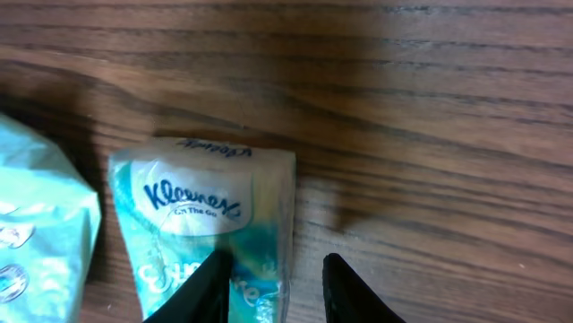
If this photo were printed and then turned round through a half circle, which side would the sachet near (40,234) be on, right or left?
right
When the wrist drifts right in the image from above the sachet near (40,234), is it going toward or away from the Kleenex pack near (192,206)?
toward
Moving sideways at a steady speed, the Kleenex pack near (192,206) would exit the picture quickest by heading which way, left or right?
left
